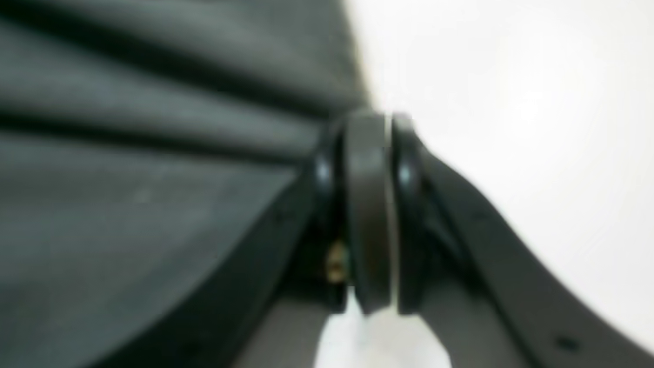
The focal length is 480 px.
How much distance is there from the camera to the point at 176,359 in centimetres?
5.8

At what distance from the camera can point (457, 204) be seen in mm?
83

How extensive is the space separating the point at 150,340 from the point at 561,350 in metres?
0.050

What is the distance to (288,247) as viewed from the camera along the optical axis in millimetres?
78

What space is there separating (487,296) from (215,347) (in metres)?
0.036

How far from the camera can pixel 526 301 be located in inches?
2.43

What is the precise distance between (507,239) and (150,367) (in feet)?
0.173

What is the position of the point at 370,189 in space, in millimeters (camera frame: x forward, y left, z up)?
(92, -9, -1)

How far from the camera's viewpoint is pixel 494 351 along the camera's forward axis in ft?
0.209

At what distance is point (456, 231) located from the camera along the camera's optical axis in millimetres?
77

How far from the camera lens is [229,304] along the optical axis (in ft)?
0.217

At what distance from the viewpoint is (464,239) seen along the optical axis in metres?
0.074

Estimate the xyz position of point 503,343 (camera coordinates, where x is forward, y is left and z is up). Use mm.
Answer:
(60, -23, -21)

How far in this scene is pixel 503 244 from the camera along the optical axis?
7.3 centimetres

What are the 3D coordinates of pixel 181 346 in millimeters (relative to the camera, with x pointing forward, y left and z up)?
(60, 17, -19)
